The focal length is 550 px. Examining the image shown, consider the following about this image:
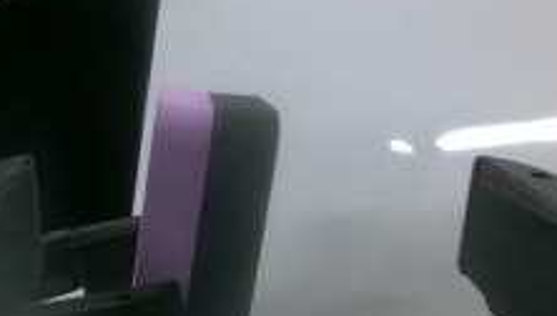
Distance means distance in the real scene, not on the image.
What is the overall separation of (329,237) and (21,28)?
1338 mm

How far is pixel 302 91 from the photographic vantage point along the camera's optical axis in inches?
10.23

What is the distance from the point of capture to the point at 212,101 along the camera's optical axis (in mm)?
114

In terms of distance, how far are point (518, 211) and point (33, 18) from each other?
146.4cm

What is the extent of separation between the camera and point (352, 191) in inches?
9.09

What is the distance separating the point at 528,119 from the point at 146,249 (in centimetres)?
13.5

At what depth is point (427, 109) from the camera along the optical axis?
214mm

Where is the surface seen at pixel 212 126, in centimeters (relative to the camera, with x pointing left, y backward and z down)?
(1.4, -11.0, -0.6)

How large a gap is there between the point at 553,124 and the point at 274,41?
5.42 inches

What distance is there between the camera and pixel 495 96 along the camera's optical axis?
7.79 inches

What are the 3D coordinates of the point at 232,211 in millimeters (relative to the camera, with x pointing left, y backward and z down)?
(10, -118, 12)

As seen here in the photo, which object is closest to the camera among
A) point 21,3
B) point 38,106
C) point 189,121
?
point 189,121

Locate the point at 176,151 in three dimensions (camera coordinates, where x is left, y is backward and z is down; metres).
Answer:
(0.021, -0.112, -0.001)

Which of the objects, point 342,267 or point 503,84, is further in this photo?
point 342,267

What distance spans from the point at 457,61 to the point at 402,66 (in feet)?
0.073

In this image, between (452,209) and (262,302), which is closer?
(452,209)

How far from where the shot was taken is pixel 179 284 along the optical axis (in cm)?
11.6

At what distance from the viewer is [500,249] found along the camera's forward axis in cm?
10.2

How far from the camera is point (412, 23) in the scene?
22.6cm

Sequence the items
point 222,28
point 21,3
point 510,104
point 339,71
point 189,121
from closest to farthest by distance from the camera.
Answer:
point 189,121
point 510,104
point 339,71
point 222,28
point 21,3

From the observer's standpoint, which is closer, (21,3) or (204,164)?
(204,164)

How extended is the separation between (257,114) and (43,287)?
0.103 meters

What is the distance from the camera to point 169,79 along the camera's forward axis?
341 mm
